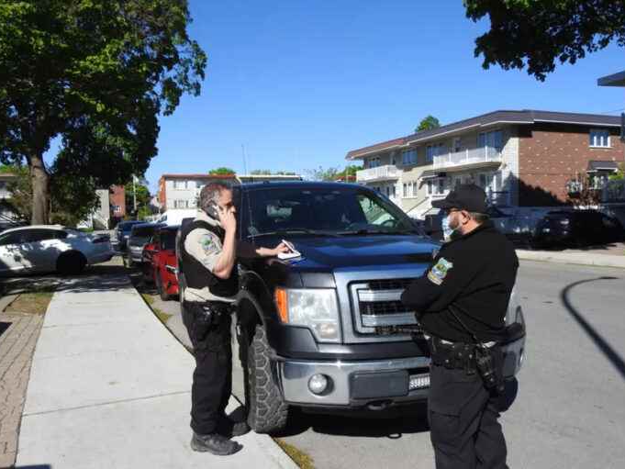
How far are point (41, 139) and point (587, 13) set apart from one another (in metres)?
16.4

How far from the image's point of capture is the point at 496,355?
302cm

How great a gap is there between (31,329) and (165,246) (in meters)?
3.29

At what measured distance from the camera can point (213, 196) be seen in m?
3.95

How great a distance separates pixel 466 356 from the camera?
2.94 m

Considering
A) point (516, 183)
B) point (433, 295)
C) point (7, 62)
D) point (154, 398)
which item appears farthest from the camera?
point (516, 183)

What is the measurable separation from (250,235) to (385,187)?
2022 inches

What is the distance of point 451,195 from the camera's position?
3.10 m

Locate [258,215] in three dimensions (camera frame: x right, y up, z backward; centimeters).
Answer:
(-47, 17, -513)

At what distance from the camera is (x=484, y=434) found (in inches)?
122

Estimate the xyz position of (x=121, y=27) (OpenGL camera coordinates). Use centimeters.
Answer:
(-362, 391, -1121)

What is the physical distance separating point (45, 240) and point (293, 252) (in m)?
14.7

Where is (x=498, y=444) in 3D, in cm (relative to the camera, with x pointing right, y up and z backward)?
(96, -108, -308)

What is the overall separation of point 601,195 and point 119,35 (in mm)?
26754

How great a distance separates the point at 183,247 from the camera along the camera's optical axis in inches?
157

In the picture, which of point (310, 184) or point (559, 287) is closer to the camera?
point (310, 184)

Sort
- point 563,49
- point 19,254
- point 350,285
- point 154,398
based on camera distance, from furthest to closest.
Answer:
point 563,49
point 19,254
point 154,398
point 350,285

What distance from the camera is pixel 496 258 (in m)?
2.93

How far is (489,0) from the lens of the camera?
18.7 meters

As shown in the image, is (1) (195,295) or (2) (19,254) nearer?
(1) (195,295)

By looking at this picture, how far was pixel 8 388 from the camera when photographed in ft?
18.3

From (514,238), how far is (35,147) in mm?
23645

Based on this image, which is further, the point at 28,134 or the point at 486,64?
the point at 486,64
